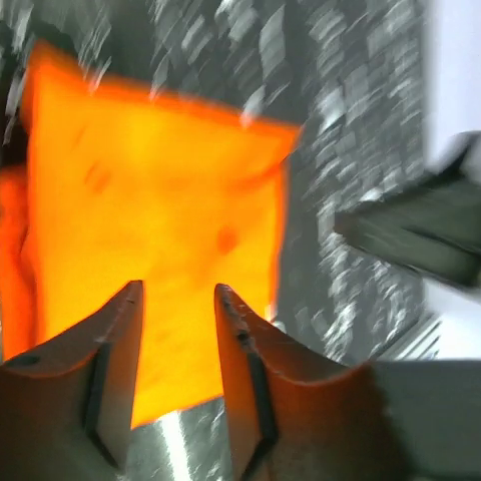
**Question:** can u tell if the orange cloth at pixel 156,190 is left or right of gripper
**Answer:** Should be left.

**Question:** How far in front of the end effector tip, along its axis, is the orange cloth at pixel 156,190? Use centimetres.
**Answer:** Roughly 11.4 cm.

